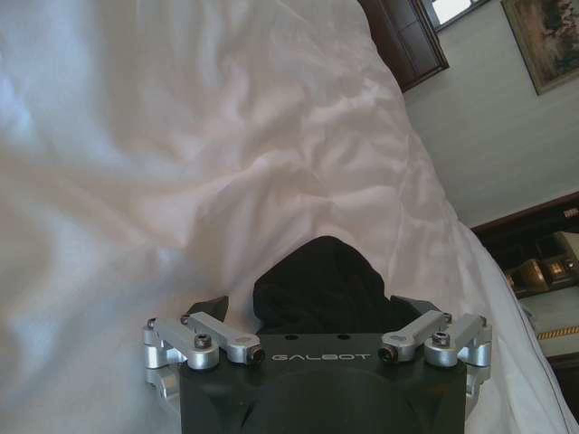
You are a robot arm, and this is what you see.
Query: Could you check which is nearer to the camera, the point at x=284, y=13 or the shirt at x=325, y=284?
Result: the shirt at x=325, y=284
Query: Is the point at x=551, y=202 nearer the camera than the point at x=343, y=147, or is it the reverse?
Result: the point at x=343, y=147
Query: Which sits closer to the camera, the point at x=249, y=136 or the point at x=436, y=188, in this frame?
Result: the point at x=249, y=136
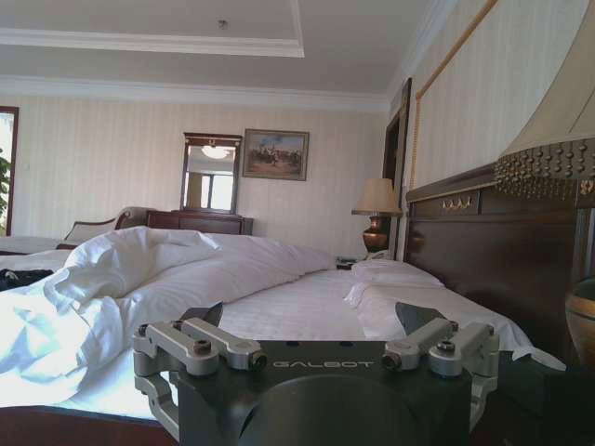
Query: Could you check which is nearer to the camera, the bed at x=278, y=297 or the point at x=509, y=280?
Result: the point at x=509, y=280
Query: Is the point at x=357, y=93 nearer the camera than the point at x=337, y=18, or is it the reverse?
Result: the point at x=337, y=18
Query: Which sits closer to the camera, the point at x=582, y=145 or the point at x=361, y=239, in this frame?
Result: the point at x=582, y=145
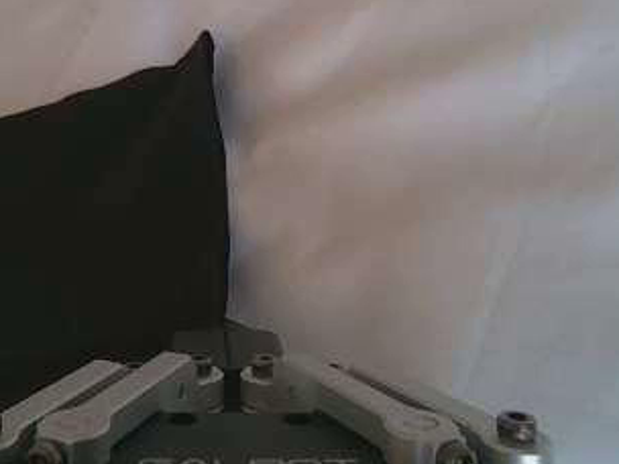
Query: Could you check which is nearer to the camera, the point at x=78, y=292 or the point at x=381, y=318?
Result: the point at x=381, y=318
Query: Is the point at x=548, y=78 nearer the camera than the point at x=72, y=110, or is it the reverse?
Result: the point at x=548, y=78
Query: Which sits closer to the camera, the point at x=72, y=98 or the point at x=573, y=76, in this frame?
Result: the point at x=573, y=76
